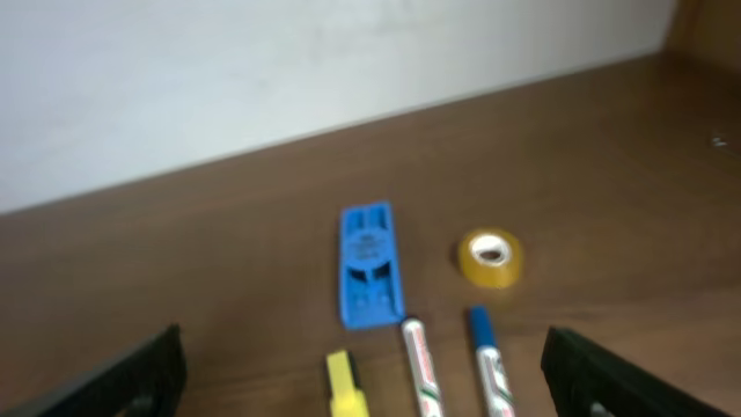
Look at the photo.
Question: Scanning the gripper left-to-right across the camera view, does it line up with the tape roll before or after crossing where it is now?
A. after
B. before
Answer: A. after

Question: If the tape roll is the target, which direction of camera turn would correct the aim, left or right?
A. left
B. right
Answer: B. right

